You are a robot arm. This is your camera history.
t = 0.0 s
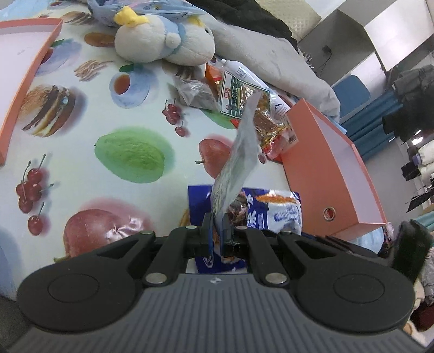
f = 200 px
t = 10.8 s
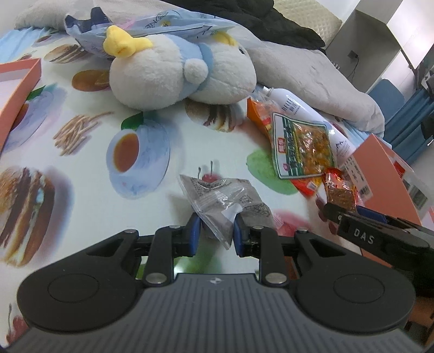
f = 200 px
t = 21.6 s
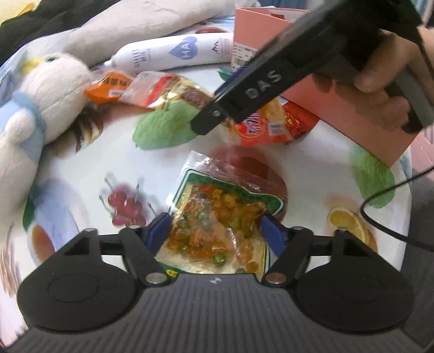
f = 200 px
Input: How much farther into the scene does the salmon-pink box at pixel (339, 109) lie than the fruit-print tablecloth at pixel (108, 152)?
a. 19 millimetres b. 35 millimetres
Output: b. 35 millimetres
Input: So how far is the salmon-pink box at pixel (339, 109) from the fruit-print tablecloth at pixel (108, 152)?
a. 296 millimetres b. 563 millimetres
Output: a. 296 millimetres
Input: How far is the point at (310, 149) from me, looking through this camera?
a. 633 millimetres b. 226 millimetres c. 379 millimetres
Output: b. 226 millimetres
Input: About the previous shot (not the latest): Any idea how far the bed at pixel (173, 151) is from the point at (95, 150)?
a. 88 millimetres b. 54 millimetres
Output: a. 88 millimetres
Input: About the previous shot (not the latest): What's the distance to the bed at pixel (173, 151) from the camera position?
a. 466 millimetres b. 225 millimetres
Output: b. 225 millimetres
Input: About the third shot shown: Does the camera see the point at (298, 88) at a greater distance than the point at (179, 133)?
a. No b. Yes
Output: b. Yes
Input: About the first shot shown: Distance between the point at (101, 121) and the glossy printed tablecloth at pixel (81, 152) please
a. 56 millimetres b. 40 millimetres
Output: a. 56 millimetres
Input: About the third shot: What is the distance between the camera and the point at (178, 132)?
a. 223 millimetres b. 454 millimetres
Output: a. 223 millimetres
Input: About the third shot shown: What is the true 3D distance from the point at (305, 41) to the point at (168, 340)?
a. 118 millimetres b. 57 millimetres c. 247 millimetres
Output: a. 118 millimetres
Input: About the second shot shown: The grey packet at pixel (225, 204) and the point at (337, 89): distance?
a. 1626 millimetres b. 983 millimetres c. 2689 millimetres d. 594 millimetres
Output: d. 594 millimetres
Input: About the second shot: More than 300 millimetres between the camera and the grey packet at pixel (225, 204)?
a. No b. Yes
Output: a. No
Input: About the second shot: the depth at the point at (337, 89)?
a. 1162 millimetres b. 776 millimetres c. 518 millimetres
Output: c. 518 millimetres
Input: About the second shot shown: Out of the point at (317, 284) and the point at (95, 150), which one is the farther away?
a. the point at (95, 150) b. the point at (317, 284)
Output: a. the point at (95, 150)
